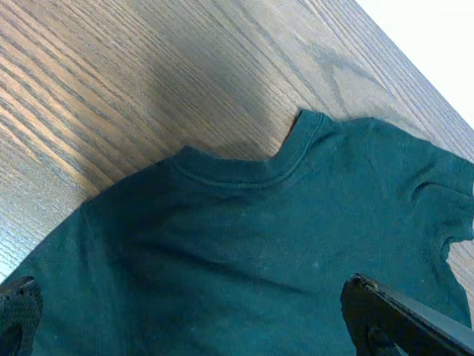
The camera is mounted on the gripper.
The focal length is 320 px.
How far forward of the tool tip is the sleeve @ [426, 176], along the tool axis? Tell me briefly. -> To be level with the sleeve @ [426, 176], the gripper must still advance 25.6 cm.
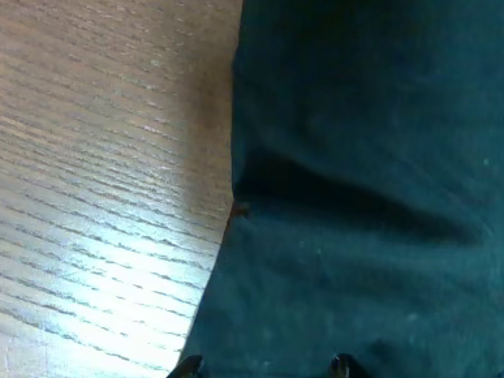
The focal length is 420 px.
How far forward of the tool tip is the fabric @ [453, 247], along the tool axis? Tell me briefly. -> To be level with the fabric @ [453, 247], the gripper must still advance 8.6 cm.
